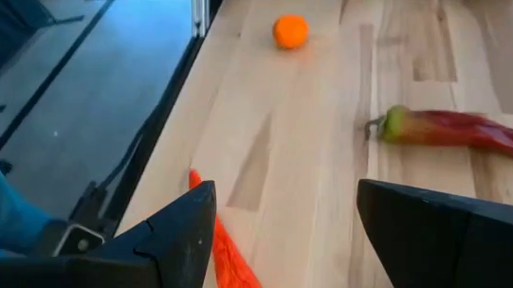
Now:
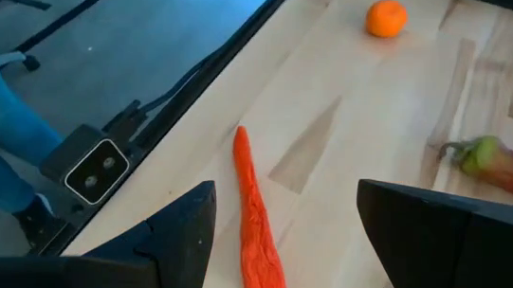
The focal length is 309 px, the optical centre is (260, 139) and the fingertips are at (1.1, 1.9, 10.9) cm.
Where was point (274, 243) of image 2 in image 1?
[246, 262]
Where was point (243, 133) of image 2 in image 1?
[195, 175]
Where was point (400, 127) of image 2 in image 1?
[328, 121]
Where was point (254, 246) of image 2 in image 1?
[226, 273]
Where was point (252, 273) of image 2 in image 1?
out of view
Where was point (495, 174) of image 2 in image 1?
[410, 136]
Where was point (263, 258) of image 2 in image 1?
[236, 279]
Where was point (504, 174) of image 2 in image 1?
[417, 133]
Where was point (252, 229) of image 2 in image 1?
[221, 258]
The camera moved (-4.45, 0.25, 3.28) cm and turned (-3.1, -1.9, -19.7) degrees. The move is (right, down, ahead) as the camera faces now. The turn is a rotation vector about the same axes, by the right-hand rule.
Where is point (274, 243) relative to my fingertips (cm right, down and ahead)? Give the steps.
Match in image 1: (246, 262)
Lens distortion: small
Without the rotation = (246, 262) rotated by (3.1, 1.9, 19.7) degrees = (219, 233)
Shift in x = 219 − 274 = -55 px
Pixels from centre = 219 − 260 = -41 px
Depth = (focal length × move right − pixels from centre × move ahead) / shift = (309 × (-4.45) − (-41) × 3.28) / (-55) = (-1375.05 − (-134.48)) / (-55) = -1240.57 / (-55) = 22.6 cm
Right of the camera = (x − centre x) × depth / focal length = (274 − 260) × 22.6 / 309 = 1.0 cm
Down from the camera = (y − centre y) × depth / focal length = (243 − 139) × 22.6 / 309 = 7.6 cm
From the fingertips = (right, down, depth) − fingertips = (1.0, 7.6, 22.6) − (1.1, 1.9, 10.9) = (-0.1, 5.7, 11.7) cm
Would closing now pinch that exact spot? no
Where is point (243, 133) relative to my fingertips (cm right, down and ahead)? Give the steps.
Match in image 1: (195, 175)
Lens distortion: small
Without the rotation = (195, 175) rotated by (3.1, 1.9, 19.7) degrees = (200, 136)
Shift in x = 200 − 243 = -43 px
Pixels from centre = 200 − 260 = -60 px
Depth = (focal length × move right − pixels from centre × move ahead) / shift = (309 × (-4.45) − (-60) × 3.28) / (-43) = (-1375.05 − (-196.8)) / (-43) = -1178.25 / (-43) = 27.4 cm
Right of the camera = (x − centre x) × depth / focal length = (243 − 260) × 27.4 / 309 = -1.5 cm
Down from the camera = (y − centre y) × depth / focal length = (133 − 139) × 27.4 / 309 = -0.5 cm
From the fingertips = (right, down, depth) − fingertips = (-1.5, -0.5, 27.4) − (1.1, 1.9, 10.9) = (-2.6, -2.4, 16.5) cm
Would closing now pinch that exact spot? no
